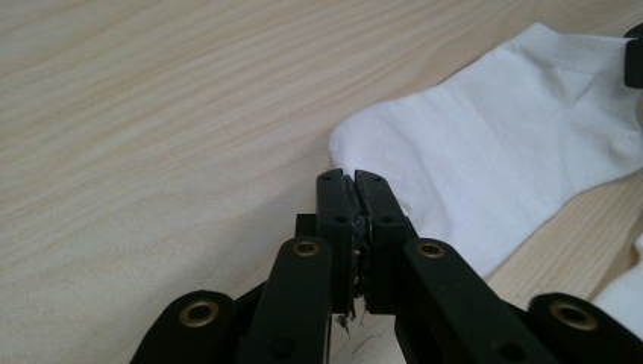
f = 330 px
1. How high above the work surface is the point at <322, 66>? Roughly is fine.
0 inches.
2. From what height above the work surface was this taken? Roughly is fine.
5 inches.
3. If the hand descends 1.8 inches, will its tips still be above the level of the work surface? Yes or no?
No.
